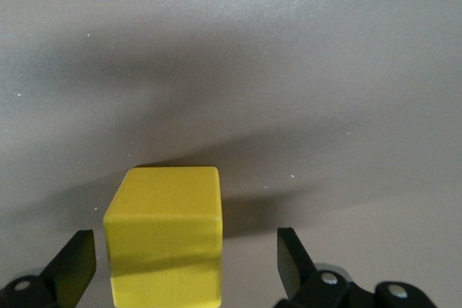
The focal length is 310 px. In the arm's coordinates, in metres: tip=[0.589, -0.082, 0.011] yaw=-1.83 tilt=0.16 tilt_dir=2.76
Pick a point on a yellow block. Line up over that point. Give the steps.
Yellow block: at (164, 244)
Where the gripper would land: (186, 235)
Error right in the picture ≈ -0.007 m
Error up in the picture ≈ 0.015 m (measured in the arm's xy plane; from this camera angle, the point appears below the landing spot)
Picture right, in the arm's axes = (cos(yaw), sin(yaw)) = (cos(-1.83), sin(-1.83)) = (-0.256, -0.967)
Picture up, in the arm's axes = (-sin(yaw), cos(yaw)) = (0.967, -0.256)
Move = error right × picture right + error up × picture up = -0.007 × (-0.256, -0.967) + 0.015 × (0.967, -0.256) = (0.016, 0.003) m
Goal = tip + move = (0.589, -0.082) + (0.016, 0.003) = (0.605, -0.079) m
Distance to move = √(0.016² + 0.003²) = 0.016 m
Lined up already (within 0.02 m)? 0.016 < 0.02, so yes
